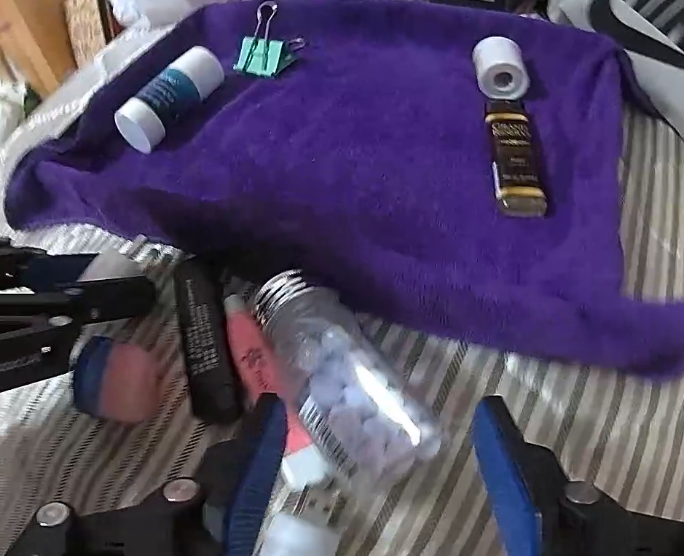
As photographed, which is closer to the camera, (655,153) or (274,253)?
(274,253)

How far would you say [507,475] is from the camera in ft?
0.28

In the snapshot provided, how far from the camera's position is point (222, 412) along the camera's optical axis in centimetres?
16.1

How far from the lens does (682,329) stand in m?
0.12

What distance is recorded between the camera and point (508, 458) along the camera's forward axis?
8.6 centimetres

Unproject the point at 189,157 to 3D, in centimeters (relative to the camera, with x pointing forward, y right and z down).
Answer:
(25.8, -9.4, -7.4)

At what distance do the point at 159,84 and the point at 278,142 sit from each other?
98 millimetres

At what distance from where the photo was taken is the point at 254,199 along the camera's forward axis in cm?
22.6

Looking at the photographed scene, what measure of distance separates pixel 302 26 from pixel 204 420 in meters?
0.29

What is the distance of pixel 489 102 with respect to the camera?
0.22m

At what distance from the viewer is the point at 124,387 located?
0.17 metres

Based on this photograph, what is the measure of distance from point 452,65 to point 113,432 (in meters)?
0.28

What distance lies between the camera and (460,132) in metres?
0.23

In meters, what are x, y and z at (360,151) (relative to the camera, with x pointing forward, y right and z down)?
(0.231, 0.009, -0.067)

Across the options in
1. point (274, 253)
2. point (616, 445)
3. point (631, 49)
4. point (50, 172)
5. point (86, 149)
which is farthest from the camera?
point (86, 149)

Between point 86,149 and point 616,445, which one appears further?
point 86,149

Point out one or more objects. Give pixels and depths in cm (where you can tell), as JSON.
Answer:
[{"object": "clear pill bottle", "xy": [356, 401]}, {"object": "small white-capped stick", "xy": [301, 532], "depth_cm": 12.2}, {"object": "blue-and-pink block", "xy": [116, 379], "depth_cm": 16.8}]

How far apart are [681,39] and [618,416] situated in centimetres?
19.7
